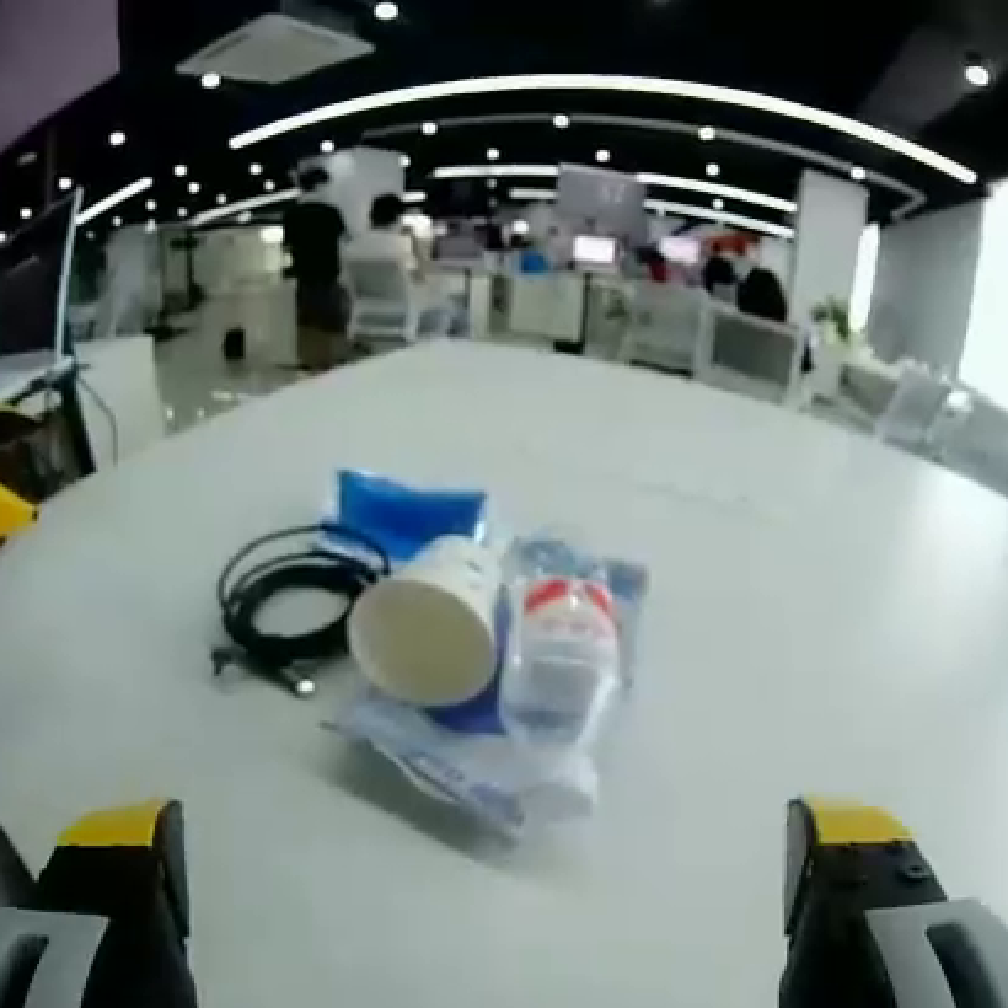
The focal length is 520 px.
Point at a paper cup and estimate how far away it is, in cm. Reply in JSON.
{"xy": [424, 628], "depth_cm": 23.7}
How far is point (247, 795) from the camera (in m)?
0.214
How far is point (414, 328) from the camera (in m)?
2.677
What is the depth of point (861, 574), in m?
0.397
